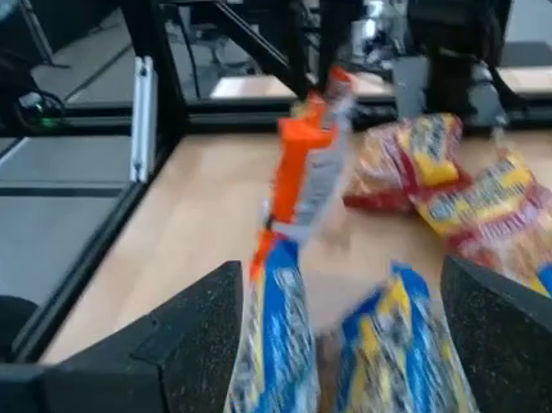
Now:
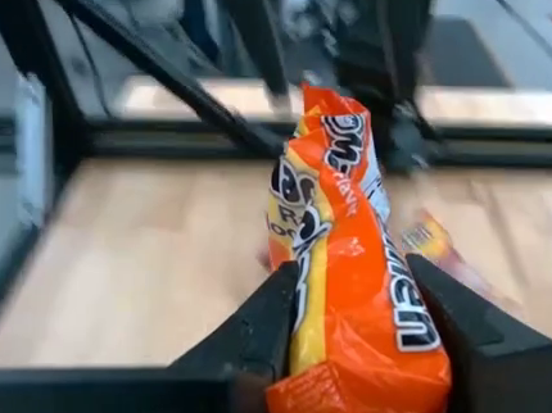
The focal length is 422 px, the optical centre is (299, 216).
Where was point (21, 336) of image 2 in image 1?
[131, 261]
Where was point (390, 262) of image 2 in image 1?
moved
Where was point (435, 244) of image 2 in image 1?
[520, 175]
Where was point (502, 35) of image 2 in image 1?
out of view
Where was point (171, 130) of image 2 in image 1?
[259, 111]
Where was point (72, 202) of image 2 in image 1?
[173, 165]
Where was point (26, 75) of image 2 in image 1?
[142, 54]
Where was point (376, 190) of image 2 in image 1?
moved
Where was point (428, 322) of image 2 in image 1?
on the gripper
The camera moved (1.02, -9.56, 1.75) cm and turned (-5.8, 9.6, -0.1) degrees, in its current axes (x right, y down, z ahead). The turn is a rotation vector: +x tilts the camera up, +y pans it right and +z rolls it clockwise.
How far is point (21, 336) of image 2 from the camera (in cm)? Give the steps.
Same point in image 1: (131, 261)
Lens distortion: small
Corrected for the turn = (131, 261) rotated by (5.8, -9.6, 0.1) degrees = (44, 220)
Disparity in y = 220 - 336 = -116 px
Pixels from centre = 220 - 216 = 4 px
Depth = (focal length * move down - pixels from centre * move ahead) / disparity = (422 * (-9.56) - 4 * 1.75) / (-116) = (-4034.32 - 7) / (-116) = -4041.32 / (-116) = 34.8 cm
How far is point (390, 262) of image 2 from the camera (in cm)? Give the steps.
Same point in image 1: it moved, so can't triangulate
Estimated depth ~ 8.4 cm
